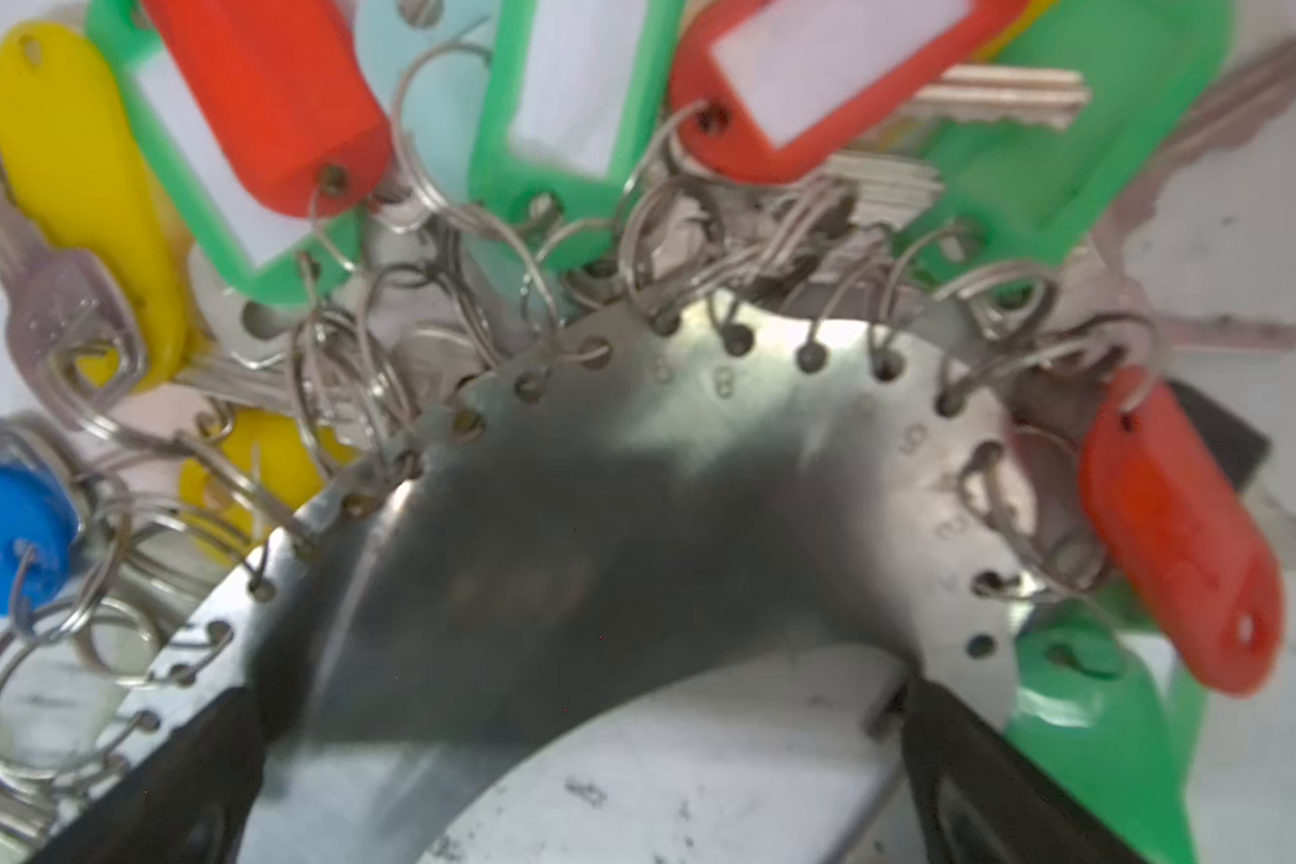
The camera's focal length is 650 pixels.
With the red tag at <1163, 506> as the fixed target, is the yellow tag at <75, 168> moved down or up in the image?

Down

The red tag at <1163, 506> is fixed in place; which horizontal direction should the yellow tag at <75, 168> be shifted to reach it?

Right

Is the red tag at <1163, 506> narrow enough for the robot's fingers, which open to 4 cm?

Yes

